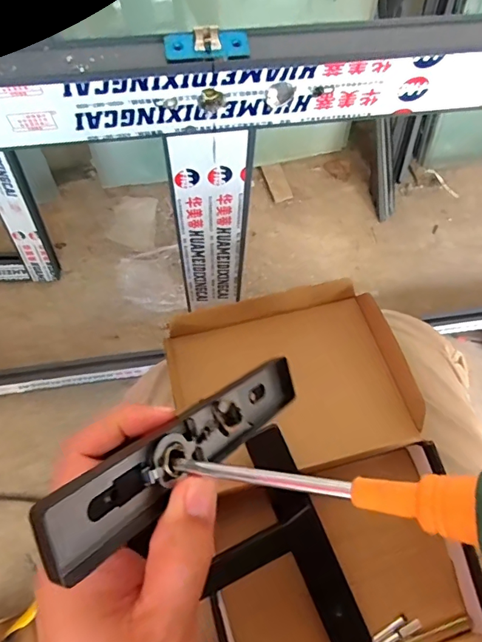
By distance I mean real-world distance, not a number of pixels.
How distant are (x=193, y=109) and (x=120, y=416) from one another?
0.784ft

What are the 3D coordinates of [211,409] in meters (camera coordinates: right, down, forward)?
(-0.015, 0.046, 0.239)

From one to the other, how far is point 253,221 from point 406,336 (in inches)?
27.35

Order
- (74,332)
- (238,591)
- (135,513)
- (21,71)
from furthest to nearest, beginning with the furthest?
(74,332) > (238,591) > (21,71) > (135,513)

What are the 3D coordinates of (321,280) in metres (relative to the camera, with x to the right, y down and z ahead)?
(0.180, -0.092, 1.026)

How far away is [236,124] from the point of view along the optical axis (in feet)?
1.18

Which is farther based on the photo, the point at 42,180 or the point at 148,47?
the point at 42,180

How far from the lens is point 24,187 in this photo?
799mm

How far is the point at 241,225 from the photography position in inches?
19.33

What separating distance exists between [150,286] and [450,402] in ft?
2.37

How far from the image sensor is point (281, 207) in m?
1.10

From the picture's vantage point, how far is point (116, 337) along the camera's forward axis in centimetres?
96.8

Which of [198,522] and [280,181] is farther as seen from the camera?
[280,181]

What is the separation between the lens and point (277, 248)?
3.450 feet

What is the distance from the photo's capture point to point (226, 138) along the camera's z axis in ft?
1.23

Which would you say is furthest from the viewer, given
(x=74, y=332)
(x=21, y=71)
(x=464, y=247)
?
(x=464, y=247)

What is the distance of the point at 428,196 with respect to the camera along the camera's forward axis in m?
1.13

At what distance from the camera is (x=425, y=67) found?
1.101 ft

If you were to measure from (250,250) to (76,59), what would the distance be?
748mm

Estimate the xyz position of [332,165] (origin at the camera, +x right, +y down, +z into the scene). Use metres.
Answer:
(0.232, -0.392, 1.152)

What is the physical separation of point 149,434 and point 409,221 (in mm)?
1042

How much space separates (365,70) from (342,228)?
77.5 centimetres
